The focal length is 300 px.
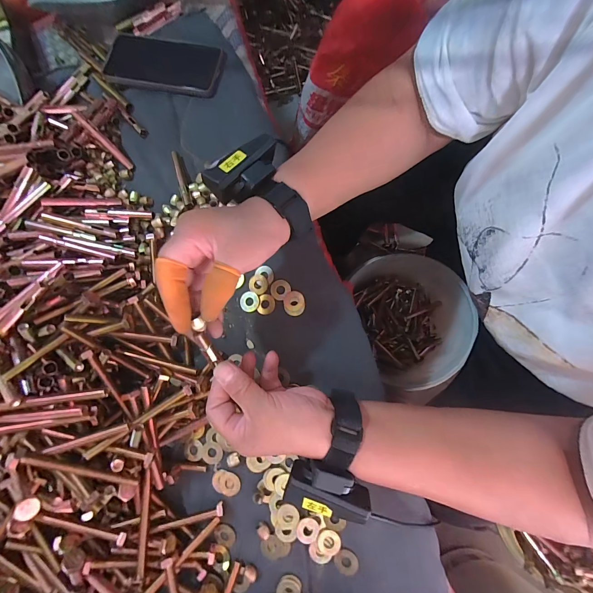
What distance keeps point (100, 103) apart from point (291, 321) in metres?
0.388

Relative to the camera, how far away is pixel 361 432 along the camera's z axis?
242 millimetres

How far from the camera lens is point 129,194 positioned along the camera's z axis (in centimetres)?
40.0

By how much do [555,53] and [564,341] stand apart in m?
0.208

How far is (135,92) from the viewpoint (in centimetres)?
41.7

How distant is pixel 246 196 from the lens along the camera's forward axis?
10.31 inches

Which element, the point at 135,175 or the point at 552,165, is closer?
the point at 552,165

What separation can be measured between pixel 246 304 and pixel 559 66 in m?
0.324

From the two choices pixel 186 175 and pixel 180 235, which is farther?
pixel 186 175

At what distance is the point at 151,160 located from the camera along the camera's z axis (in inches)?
16.27

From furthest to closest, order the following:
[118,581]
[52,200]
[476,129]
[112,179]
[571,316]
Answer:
[112,179]
[52,200]
[118,581]
[476,129]
[571,316]

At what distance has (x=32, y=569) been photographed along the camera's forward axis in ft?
0.996

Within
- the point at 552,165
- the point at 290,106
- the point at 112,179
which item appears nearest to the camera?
the point at 552,165

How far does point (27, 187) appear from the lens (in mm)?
351

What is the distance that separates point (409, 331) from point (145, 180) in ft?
1.876

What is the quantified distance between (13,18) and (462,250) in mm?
758

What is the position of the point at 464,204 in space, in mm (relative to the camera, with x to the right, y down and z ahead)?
(180, -98, 316)

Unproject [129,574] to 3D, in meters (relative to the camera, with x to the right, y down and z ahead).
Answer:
(-0.173, 0.288, 0.306)

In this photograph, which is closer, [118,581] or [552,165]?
[552,165]

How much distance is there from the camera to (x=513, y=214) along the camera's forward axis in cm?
24.7

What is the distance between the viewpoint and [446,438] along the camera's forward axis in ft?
0.848

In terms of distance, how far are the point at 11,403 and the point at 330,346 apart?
0.309 m

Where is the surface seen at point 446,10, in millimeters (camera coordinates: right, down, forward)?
(122, -232, 239)
